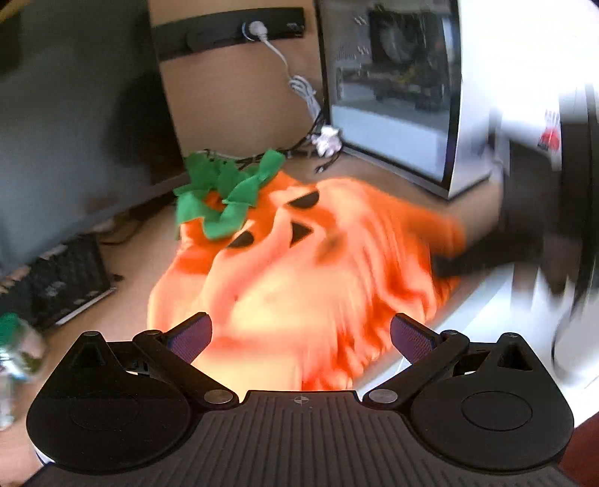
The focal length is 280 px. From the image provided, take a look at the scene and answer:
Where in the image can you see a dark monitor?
(75, 112)

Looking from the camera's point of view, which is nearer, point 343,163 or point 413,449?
point 413,449

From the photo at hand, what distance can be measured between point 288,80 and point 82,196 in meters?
0.51

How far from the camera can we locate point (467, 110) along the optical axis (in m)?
0.33

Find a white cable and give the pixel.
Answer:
(303,93)

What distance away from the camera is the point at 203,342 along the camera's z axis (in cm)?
12.2

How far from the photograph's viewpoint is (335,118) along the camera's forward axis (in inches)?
23.64

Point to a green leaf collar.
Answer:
(224, 191)

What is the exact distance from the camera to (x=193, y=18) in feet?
1.28

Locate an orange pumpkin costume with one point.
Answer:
(299,270)

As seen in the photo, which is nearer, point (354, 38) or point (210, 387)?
point (210, 387)

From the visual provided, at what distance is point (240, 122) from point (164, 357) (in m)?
0.61

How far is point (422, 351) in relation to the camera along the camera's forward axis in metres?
0.10

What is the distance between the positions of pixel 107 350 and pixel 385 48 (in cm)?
51.4

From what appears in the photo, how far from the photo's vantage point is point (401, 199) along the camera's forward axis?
0.45m

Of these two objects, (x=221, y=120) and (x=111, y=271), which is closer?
(x=111, y=271)

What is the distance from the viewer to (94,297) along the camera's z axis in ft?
0.99

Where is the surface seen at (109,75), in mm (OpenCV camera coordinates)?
(-258, -230, 258)

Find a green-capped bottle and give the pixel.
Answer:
(11, 348)

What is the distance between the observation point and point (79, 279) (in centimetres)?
30.7

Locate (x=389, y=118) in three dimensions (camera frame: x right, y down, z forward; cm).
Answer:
(16.2, -23.3, 45.7)

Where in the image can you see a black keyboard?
[56,284]

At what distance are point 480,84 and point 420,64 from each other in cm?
10.2
